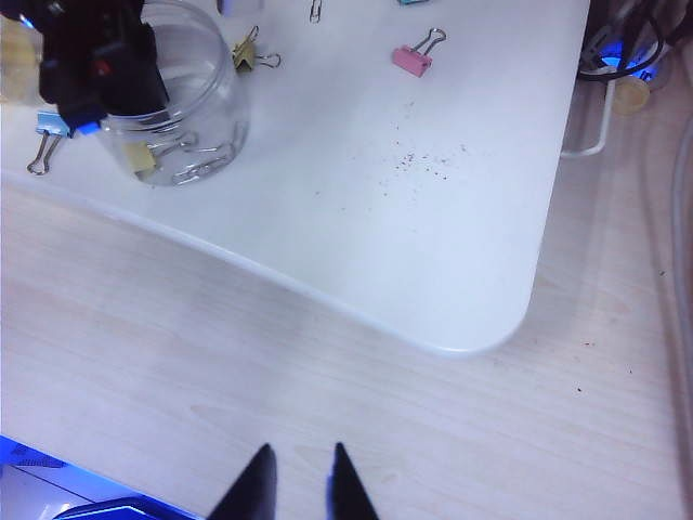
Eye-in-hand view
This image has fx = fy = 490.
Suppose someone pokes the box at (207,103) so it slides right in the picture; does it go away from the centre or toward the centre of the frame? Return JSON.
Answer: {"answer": "toward the centre"}
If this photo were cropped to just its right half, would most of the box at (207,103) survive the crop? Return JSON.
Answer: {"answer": "no"}
